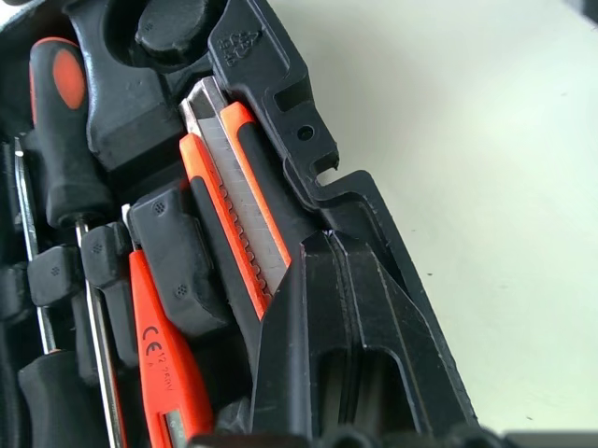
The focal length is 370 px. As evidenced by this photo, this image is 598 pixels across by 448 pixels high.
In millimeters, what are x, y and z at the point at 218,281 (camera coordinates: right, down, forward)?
(-25, 17, 114)

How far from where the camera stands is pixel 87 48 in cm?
15.1

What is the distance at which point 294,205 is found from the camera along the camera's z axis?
0.110 meters

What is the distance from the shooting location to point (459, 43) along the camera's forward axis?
134mm

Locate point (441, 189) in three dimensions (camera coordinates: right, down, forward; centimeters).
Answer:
(4.7, -1.3, 12.3)

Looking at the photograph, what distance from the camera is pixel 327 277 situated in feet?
0.234

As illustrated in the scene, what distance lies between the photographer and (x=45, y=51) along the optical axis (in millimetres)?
155

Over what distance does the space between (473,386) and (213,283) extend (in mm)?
82

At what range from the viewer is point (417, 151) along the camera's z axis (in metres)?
0.128

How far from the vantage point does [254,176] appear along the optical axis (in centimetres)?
11.5

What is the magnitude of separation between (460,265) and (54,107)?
16.2 cm

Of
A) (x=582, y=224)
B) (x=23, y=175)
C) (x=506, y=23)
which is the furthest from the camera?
(x=23, y=175)

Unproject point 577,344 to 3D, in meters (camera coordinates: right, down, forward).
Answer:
(0.078, 0.033, 0.102)

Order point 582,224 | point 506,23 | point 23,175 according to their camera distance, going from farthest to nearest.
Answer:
1. point 23,175
2. point 506,23
3. point 582,224

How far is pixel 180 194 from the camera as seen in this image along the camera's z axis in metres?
0.123

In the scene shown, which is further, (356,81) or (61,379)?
(356,81)

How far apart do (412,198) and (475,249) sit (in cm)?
2.6

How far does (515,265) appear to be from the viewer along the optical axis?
0.111 meters

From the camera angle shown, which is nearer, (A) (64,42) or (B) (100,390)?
(B) (100,390)

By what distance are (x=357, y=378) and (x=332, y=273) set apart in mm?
20

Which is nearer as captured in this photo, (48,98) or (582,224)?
(582,224)

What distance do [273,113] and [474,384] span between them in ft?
0.328

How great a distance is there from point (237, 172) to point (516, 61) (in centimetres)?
10.4
